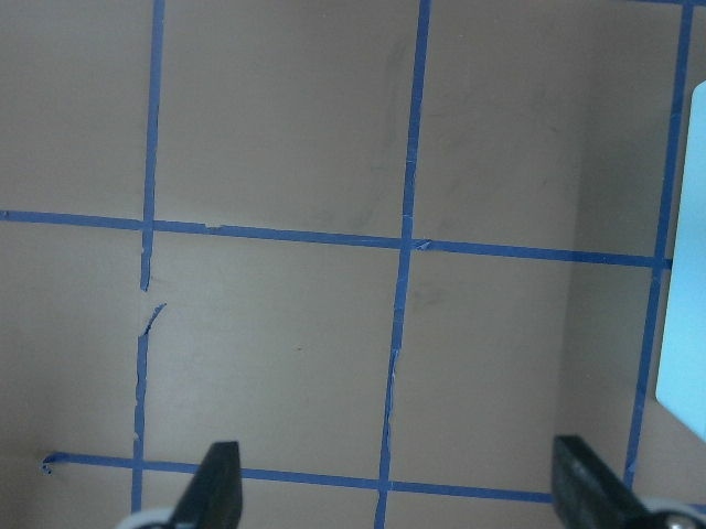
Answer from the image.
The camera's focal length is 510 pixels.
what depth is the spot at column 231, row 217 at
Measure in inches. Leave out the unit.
19
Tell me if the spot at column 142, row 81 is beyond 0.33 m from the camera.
Yes
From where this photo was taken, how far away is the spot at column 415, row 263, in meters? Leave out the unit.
0.49
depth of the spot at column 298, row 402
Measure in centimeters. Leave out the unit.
50
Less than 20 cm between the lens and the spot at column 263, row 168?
No
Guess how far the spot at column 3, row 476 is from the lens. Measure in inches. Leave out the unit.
20
